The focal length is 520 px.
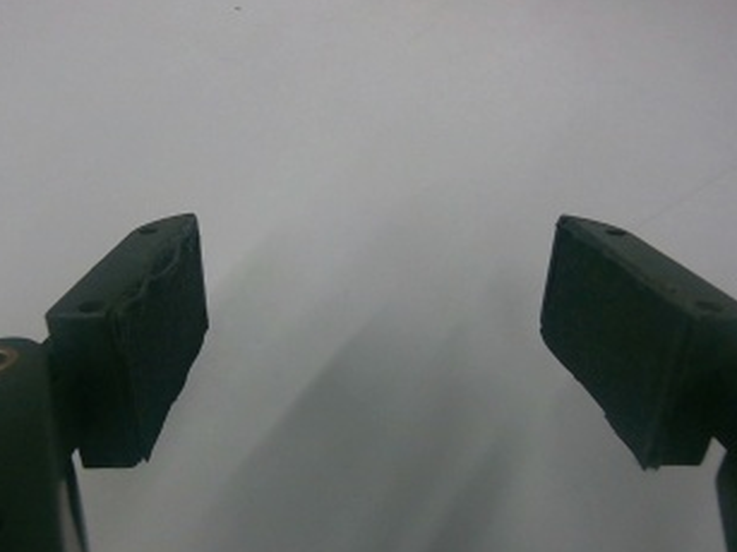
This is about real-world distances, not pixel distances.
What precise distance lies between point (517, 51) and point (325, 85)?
0.215 feet

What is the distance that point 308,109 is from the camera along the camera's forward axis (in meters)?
0.172

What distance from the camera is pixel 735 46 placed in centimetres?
16.7

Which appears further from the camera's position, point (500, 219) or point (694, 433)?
point (500, 219)

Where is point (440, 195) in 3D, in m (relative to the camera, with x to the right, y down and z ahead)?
(0.020, -0.023, 0.148)

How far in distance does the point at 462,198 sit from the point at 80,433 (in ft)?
0.360

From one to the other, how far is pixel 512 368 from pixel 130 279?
0.084 metres

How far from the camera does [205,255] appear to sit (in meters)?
0.145

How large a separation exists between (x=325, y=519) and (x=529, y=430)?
0.154ft

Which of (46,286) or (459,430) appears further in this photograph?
(46,286)

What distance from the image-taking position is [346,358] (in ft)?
0.411

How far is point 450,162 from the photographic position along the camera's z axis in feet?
0.507

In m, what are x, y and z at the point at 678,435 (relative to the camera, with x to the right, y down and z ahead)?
(0.045, 0.023, 0.078)

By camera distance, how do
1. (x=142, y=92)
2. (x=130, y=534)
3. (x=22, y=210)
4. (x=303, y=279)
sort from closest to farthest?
(x=130, y=534)
(x=303, y=279)
(x=22, y=210)
(x=142, y=92)

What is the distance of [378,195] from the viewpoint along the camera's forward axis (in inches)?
5.92

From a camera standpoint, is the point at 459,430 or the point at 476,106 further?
the point at 476,106

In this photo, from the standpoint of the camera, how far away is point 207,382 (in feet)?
0.410

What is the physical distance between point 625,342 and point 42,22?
25.3 cm

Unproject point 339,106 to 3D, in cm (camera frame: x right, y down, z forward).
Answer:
(-1.0, -5.6, 17.1)

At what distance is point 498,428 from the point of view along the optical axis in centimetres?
11.4

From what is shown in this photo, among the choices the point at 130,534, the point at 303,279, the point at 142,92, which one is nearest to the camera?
the point at 130,534

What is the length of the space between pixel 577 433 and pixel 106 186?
0.151 m

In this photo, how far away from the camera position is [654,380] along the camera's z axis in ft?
0.257
